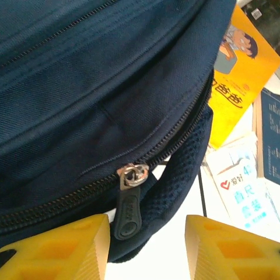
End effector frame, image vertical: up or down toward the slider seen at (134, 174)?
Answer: Up
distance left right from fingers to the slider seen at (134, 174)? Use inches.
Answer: Left by 0.2 inches
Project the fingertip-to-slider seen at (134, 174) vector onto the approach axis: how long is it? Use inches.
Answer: 0.3 inches
